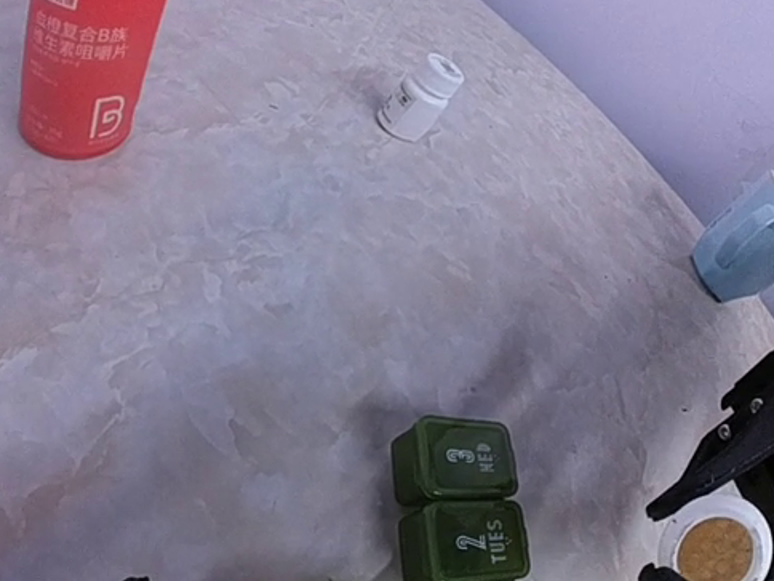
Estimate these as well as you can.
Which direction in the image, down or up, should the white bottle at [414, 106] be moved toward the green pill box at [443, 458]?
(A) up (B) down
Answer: B
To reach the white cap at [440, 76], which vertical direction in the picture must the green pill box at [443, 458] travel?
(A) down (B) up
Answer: B
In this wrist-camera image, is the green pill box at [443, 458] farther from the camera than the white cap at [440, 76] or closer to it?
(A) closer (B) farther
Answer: A
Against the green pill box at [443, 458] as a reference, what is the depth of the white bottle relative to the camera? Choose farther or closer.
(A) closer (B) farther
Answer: B
